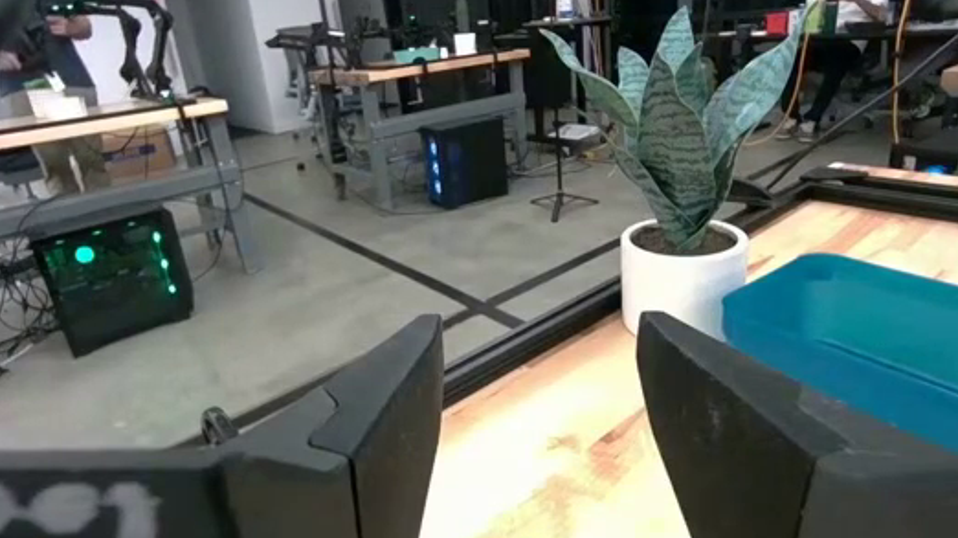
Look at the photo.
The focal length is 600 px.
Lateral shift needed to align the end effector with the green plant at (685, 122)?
Should be 111 mm right.
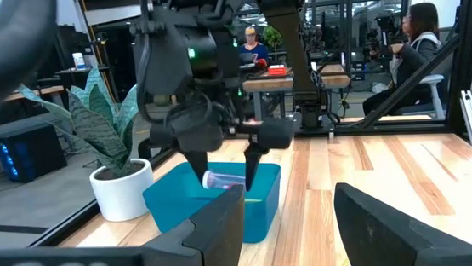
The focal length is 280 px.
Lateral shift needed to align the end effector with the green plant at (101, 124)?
Should be 247 mm left.
